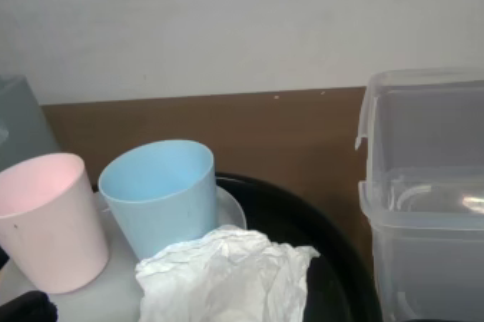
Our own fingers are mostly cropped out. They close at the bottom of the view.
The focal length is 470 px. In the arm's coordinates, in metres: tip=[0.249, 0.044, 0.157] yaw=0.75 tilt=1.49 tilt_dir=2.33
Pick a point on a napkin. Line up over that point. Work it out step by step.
Napkin: at (229, 312)
Spot straight below the gripper: below the image
Error right in the image ≈ -0.040 m
Error up in the image ≈ 0.101 m
Image right, in the arm's axes = (cos(yaw), sin(yaw)) = (cos(0.75), sin(0.75)) = (0.732, 0.682)
Image up, in the arm's axes = (-sin(yaw), cos(yaw)) = (-0.682, 0.732)
Move = error right × image right + error up × image up = -0.040 × (0.732, 0.682) + 0.101 × (-0.682, 0.732) = (-0.098, 0.047) m
Target = tip + move = (0.249, 0.044) + (-0.098, 0.047) = (0.151, 0.091) m
Length of the move = √((-0.098)² + 0.047²) = 0.109 m
Lined up already (within 0.02 m)? 0.109 ≥ 0.02, so no
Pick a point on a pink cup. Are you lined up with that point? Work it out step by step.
Pink cup: at (43, 221)
Spot straight below the gripper: below the image
Error right in the image ≈ -0.164 m
Error up in the image ≈ 0.170 m
Image right, in the arm's axes = (cos(yaw), sin(yaw)) = (cos(0.75), sin(0.75)) = (0.732, 0.682)
Image up, in the arm's axes = (-sin(yaw), cos(yaw)) = (-0.682, 0.732)
Move = error right × image right + error up × image up = -0.164 × (0.732, 0.682) + 0.170 × (-0.682, 0.732) = (-0.236, 0.013) m
Target = tip + move = (0.249, 0.044) + (-0.236, 0.013) = (0.013, 0.057) m
Length of the move = √((-0.236)² + 0.013²) = 0.236 m
Lined up (within 0.02 m)? 0.236 ≥ 0.02, so no
